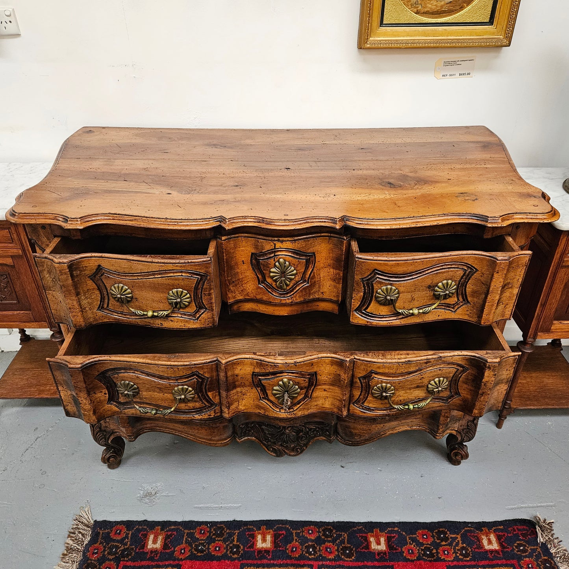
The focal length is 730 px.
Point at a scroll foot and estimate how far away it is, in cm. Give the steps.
Position in the image: (460, 442)
Endpoints: (450, 462), (474, 417)
Apparent size = sqrt((474 - 450)^2 + (462 - 417)^2) = 51 px
Physical size: about 13.5 cm
Depth = focal length * physical size / apparent size = 730 * 13.5 / 51 = 193.2 cm
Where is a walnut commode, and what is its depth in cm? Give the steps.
Position in the image: (281, 282)
Endpoints: (43, 282), (520, 282)
Apparent size = 520 - 43 = 477 px
Physical size: about 111.2 cm
Depth = focal length * physical size / apparent size = 730 * 111.2 / 477 = 170.2 cm
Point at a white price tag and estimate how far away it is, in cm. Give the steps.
Position in the image: (455, 68)
Endpoints: (434, 70), (473, 66)
Apparent size = sqrt((473 - 434)^2 + (70 - 66)^2) = 39 px
Physical size: about 10.6 cm
Depth = focal length * physical size / apparent size = 730 * 10.6 / 39 = 198.4 cm
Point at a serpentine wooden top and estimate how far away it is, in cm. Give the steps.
Position in the image: (281, 178)
Endpoints: (18, 198), (540, 190)
Apparent size = sqrt((540 - 18)^2 + (198 - 190)^2) = 522 px
Physical size: about 123.8 cm
Depth = focal length * physical size / apparent size = 730 * 123.8 / 522 = 173.1 cm
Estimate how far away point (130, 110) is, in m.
2.042
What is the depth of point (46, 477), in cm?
195.8
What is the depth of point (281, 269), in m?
1.667
